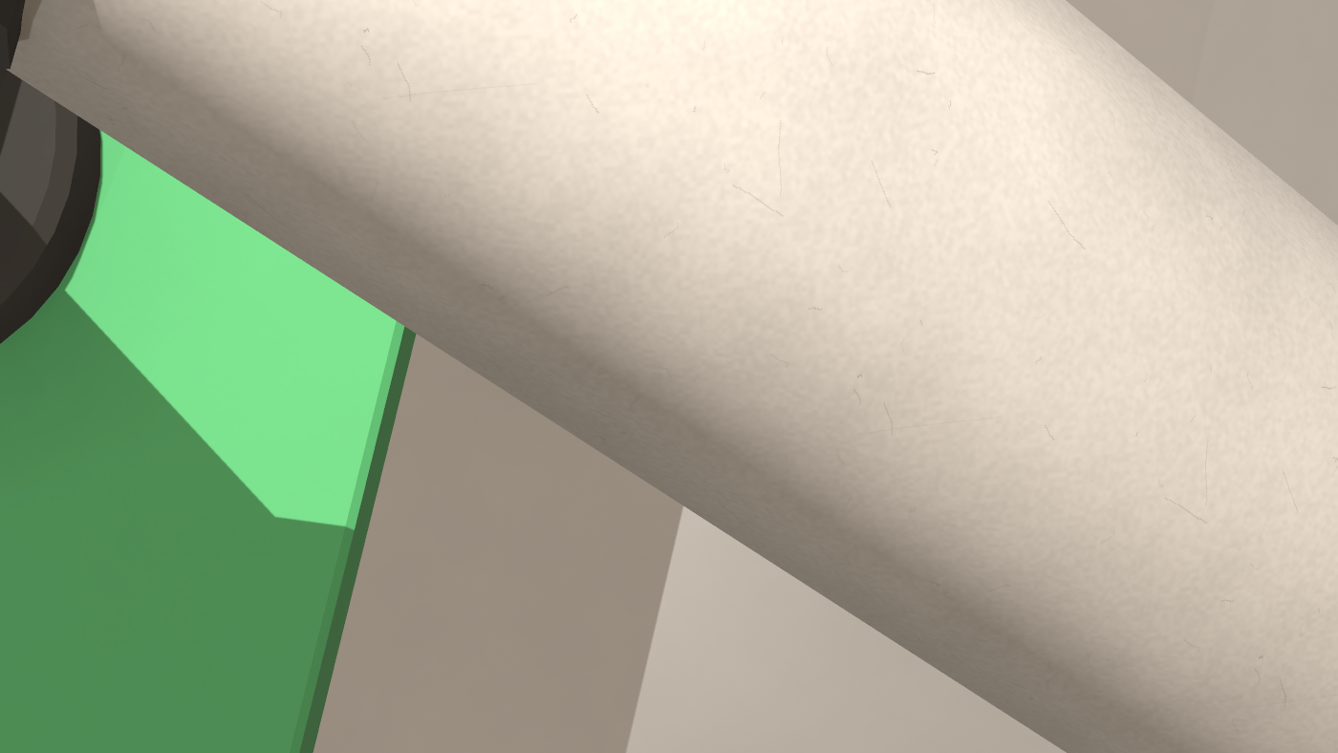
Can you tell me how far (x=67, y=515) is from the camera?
0.679 metres

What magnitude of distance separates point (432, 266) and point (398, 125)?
17 millimetres

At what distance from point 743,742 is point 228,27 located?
1.331 metres

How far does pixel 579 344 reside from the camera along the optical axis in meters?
0.260

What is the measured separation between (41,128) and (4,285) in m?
0.036

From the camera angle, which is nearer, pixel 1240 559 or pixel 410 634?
pixel 1240 559

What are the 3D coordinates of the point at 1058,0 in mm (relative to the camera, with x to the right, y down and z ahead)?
(37, -36, 281)

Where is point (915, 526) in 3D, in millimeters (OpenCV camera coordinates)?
(23, 14, 275)

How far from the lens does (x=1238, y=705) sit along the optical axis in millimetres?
293

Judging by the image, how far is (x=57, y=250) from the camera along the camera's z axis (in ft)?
2.186

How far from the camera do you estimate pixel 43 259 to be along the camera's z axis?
65.9 centimetres

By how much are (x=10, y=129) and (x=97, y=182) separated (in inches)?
1.29

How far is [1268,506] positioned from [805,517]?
4.5cm

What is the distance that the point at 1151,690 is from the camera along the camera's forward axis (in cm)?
29.2

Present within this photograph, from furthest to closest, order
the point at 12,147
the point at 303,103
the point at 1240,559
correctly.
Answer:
the point at 12,147
the point at 1240,559
the point at 303,103

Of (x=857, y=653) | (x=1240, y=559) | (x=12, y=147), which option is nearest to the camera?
(x=1240, y=559)

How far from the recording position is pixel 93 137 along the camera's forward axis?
67.7 cm

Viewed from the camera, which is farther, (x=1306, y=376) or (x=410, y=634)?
(x=410, y=634)

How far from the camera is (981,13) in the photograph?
26.4 cm

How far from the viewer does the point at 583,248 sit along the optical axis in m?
0.250

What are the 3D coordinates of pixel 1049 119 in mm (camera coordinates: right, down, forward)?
(35, -23, 267)

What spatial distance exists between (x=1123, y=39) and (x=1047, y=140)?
4.433 feet
